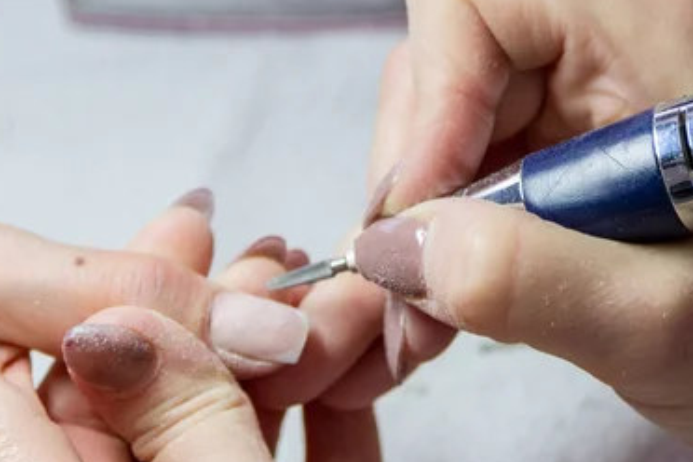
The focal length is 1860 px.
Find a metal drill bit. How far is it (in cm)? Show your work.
Position in the image: (315, 272)
Edge pixels: (267, 285), (354, 259)
Size in the image = √((354 − 267)² + (285 − 259)²) = 91 px
Actual size ≈ 1.4 cm
Depth = focal length × actual size ÷ size in the image = 1860 × 1.4 ÷ 91 = 28.6 cm
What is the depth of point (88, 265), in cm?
29.1
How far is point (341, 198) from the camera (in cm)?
37.8
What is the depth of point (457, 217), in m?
0.251
